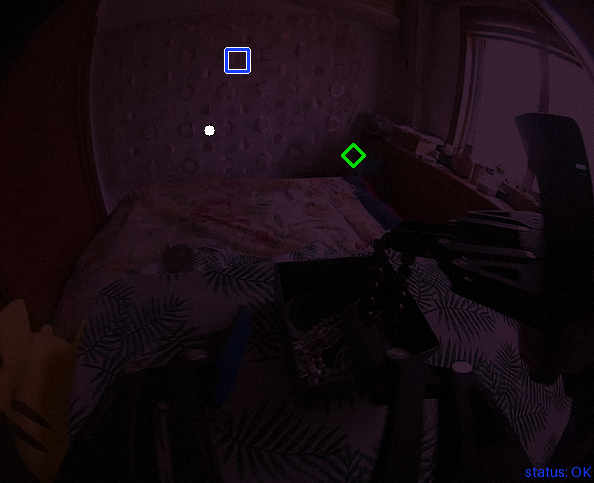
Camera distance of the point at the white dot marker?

158.2 cm

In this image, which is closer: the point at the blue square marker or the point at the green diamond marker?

the point at the blue square marker

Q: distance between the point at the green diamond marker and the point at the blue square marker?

141.7 cm

